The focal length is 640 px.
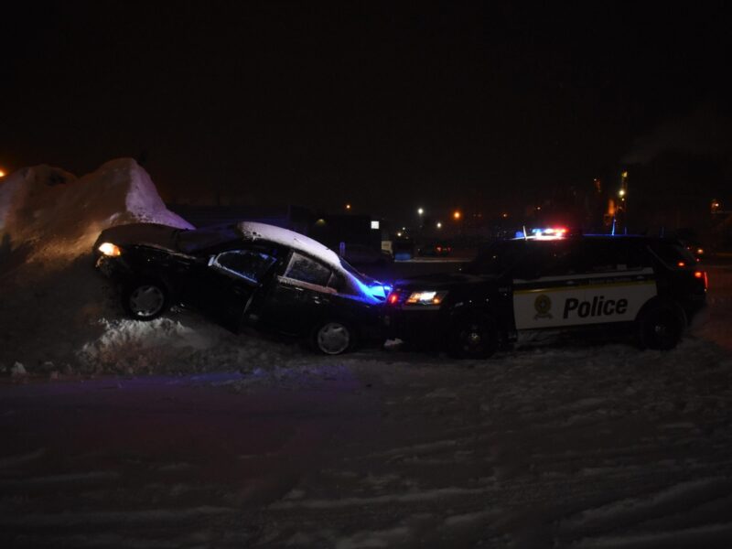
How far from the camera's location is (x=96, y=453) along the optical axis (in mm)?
4750

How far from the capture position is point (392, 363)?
8164mm

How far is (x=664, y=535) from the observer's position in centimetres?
345

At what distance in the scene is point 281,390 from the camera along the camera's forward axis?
682 cm

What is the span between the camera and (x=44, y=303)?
880 cm

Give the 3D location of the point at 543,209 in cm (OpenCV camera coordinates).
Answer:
(1458, -529, 5284)

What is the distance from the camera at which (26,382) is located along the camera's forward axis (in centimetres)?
694

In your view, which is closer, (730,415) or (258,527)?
(258,527)

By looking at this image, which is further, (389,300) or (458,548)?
(389,300)

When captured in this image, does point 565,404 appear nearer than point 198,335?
Yes

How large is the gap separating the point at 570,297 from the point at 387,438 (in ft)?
14.3

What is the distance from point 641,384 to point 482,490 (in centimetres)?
344

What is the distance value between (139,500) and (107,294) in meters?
5.65

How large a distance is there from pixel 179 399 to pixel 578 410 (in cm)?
381

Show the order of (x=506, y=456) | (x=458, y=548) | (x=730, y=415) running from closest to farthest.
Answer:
1. (x=458, y=548)
2. (x=506, y=456)
3. (x=730, y=415)

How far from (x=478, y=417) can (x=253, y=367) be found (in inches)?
131

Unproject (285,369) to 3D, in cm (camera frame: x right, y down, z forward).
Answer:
(-99, 115, 785)

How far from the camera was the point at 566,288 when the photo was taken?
860cm

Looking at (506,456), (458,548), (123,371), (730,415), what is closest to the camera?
(458,548)

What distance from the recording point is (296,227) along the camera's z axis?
35.8m

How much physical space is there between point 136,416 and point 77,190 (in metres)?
7.50

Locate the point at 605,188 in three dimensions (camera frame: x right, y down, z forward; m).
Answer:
(10.30, -3.68, 27.75)

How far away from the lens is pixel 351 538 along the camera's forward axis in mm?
3494
